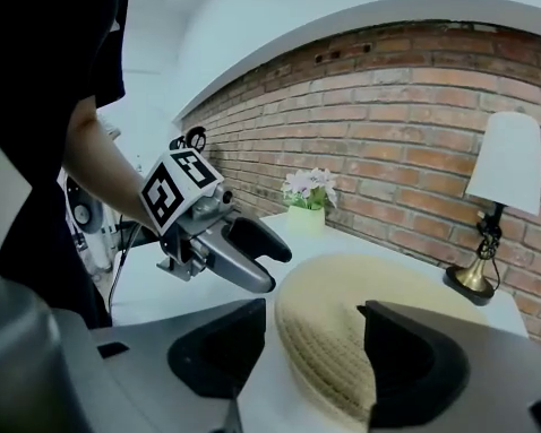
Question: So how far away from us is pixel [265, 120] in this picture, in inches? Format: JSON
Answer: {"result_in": 31.8}

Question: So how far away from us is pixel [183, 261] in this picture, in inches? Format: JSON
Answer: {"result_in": 7.8}

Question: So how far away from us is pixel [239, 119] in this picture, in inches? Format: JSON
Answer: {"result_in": 39.3}

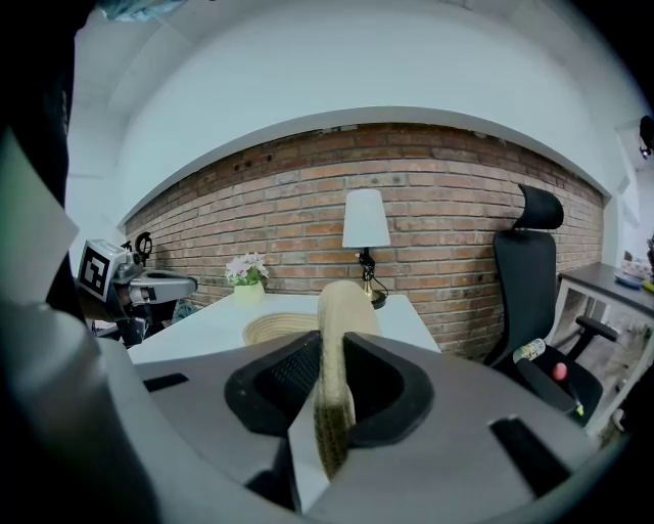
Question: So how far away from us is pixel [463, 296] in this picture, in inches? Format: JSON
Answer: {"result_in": 21.9}

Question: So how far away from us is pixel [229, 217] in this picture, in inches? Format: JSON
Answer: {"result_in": 27.8}

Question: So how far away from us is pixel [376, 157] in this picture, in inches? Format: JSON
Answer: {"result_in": 21.3}

